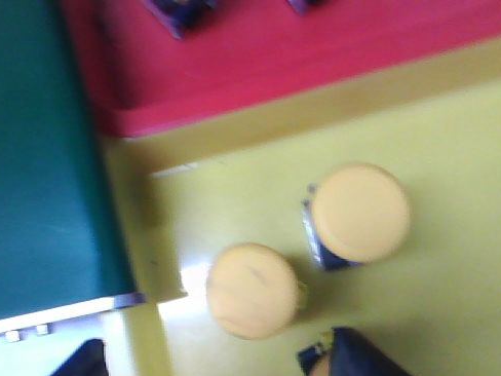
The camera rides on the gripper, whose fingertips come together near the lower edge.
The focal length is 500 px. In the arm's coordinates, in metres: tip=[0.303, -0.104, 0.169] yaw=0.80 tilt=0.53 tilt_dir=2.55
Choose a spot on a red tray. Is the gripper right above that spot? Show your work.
Red tray: at (253, 51)
Going straight down, the gripper lands at: (255, 342)
Gap right in the picture ≈ 0.004 m
Gap up in the picture ≈ 0.157 m
Picture right, in the arm's axes = (cos(yaw), sin(yaw)) = (cos(0.80), sin(0.80)) = (0.697, 0.717)
Picture up, in the arm's axes = (-sin(yaw), cos(yaw)) = (-0.717, 0.697)
Move = gap right × picture right + gap up × picture up = 0.004 × (0.697, 0.717) + 0.157 × (-0.717, 0.697) = (-0.110, 0.112) m
Target = tip + move = (0.303, -0.104) + (-0.110, 0.112) = (0.193, 0.008) m
Length of the move = √((-0.110)² + 0.112²) = 0.157 m
Lined up (within 0.02 m)? 0.157 ≥ 0.02, so no
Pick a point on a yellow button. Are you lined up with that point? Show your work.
Yellow button: at (359, 204)
Going straight down, the gripper lands at: (255, 342)
Gap right in the picture ≈ 0.046 m
Gap up in the picture ≈ 0.056 m
Picture right, in the arm's axes = (cos(yaw), sin(yaw)) = (cos(0.80), sin(0.80)) = (0.697, 0.717)
Picture up, in the arm's axes = (-sin(yaw), cos(yaw)) = (-0.717, 0.697)
Move = gap right × picture right + gap up × picture up = 0.046 × (0.697, 0.717) + 0.056 × (-0.717, 0.697) = (-0.008, 0.072) m
Target = tip + move = (0.303, -0.104) + (-0.008, 0.072) = (0.295, -0.032) m
Length of the move = √((-0.008)² + 0.072²) = 0.072 m
Lined up (within 0.02 m)? 0.072 ≥ 0.02, so no
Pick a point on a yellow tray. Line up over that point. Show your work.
Yellow tray: at (454, 122)
Going straight down, the gripper lands at: (255, 342)
Gap right in the picture ≈ 0.108 m
Gap up in the picture ≈ 0.113 m
Picture right, in the arm's axes = (cos(yaw), sin(yaw)) = (cos(0.80), sin(0.80)) = (0.697, 0.717)
Picture up, in the arm's axes = (-sin(yaw), cos(yaw)) = (-0.717, 0.697)
Move = gap right × picture right + gap up × picture up = 0.108 × (0.697, 0.717) + 0.113 × (-0.717, 0.697) = (-0.006, 0.156) m
Target = tip + move = (0.303, -0.104) + (-0.006, 0.156) = (0.297, 0.052) m
Length of the move = √((-0.006)² + 0.156²) = 0.156 m
Lined up already (within 0.02 m)? 0.156 ≥ 0.02, so no
